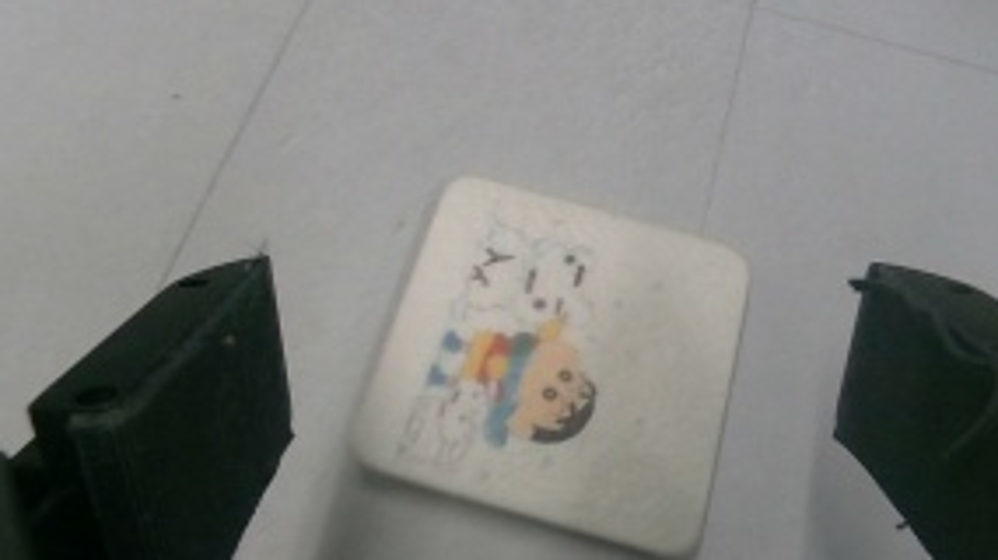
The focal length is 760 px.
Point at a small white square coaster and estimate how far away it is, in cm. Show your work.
Pixel: (544, 407)
Endpoints: (395, 319), (723, 408)
Apparent span = sqrt((723 - 395)**2 + (408 - 319)**2) = 340 px
Actual span ~ 5.7 cm
Depth = focal length * actual span / apparent span = 760 * 5.7 / 340 = 12.7 cm
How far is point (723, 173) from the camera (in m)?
0.149
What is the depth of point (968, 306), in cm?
8.3
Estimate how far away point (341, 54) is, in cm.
15.4
